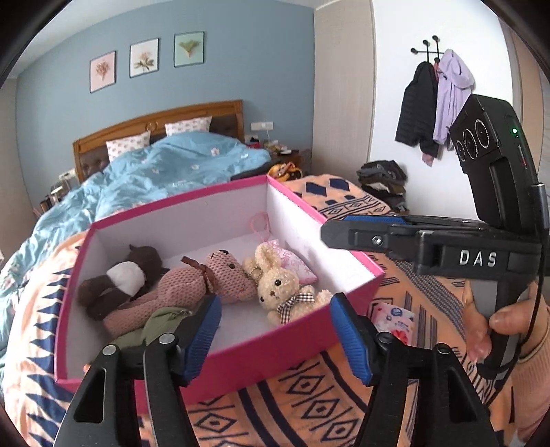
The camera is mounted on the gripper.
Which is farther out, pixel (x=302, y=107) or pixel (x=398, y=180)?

pixel (x=302, y=107)

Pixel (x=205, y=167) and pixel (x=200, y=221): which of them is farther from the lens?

pixel (x=205, y=167)

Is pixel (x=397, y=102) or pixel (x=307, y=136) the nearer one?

pixel (x=397, y=102)

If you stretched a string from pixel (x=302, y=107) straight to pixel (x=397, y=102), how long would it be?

113 cm

